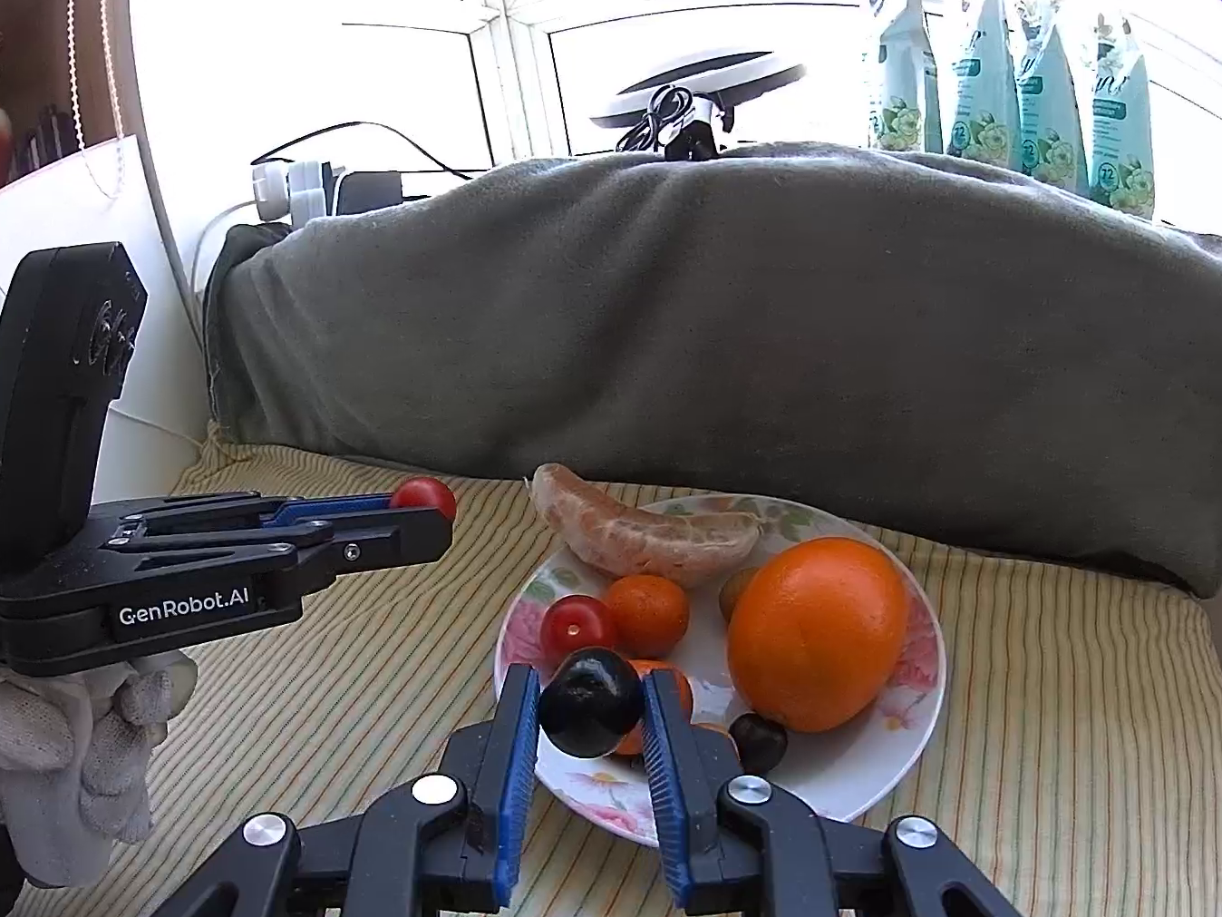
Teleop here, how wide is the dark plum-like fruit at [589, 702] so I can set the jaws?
That'd be about 2.4 cm.
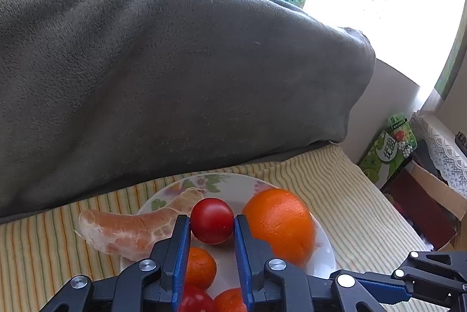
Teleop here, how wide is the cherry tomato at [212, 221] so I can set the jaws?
That'd be about 2.3 cm.
